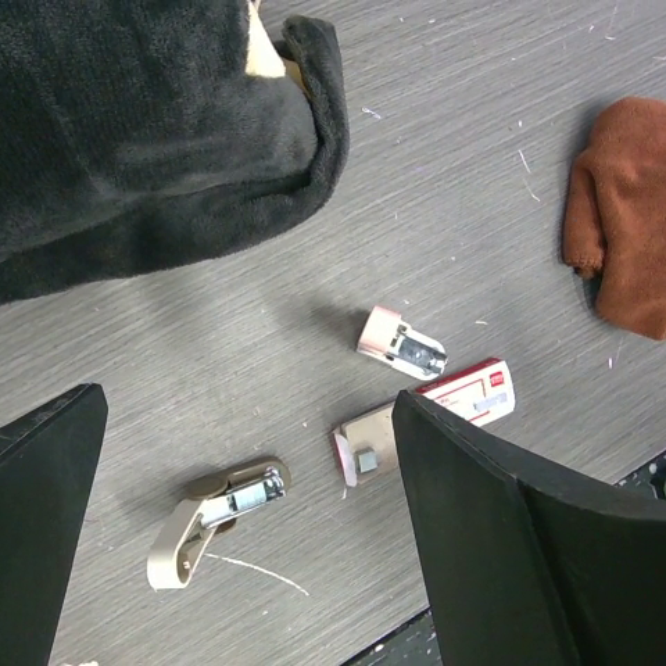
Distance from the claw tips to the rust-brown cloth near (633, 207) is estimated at 13.6 inches.
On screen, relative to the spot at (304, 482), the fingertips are higher.
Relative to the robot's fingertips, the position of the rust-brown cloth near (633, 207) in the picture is higher.
